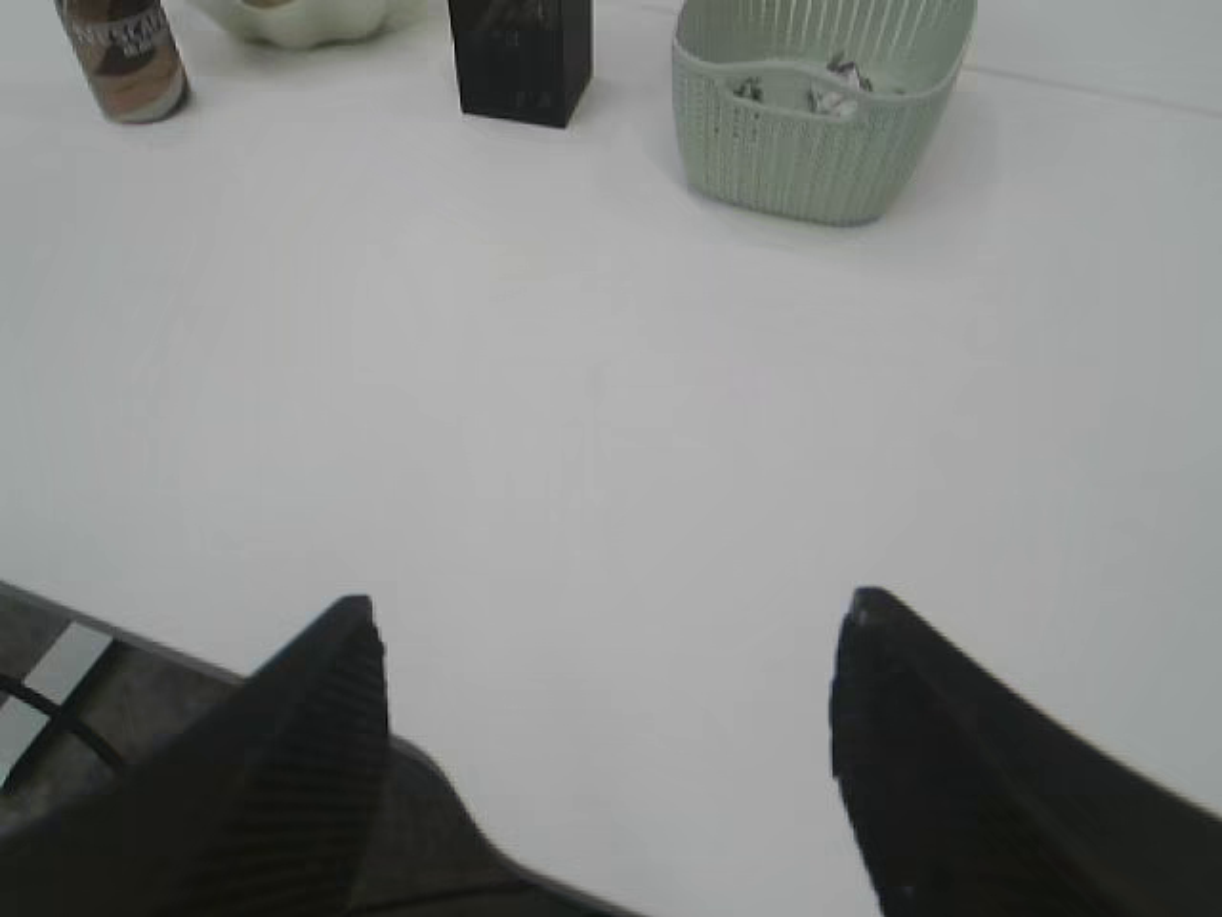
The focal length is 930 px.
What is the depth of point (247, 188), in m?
0.56
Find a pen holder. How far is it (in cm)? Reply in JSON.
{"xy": [522, 58], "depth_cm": 57.8}
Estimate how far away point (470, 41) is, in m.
0.58
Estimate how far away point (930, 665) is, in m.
0.10
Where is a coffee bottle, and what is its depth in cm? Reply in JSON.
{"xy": [121, 58], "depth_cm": 57.0}
